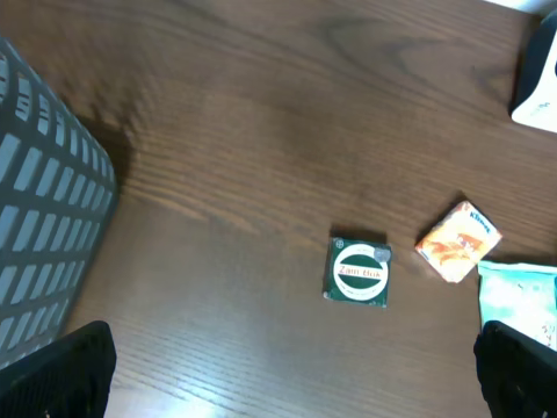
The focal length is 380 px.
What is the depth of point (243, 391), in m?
0.384
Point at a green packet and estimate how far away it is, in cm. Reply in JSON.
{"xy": [533, 296], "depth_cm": 38.4}
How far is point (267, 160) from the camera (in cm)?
42.0
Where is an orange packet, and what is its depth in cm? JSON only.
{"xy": [463, 238], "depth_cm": 38.9}
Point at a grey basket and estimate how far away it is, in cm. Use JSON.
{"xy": [16, 181], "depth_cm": 21.2}
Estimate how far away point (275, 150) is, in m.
0.423
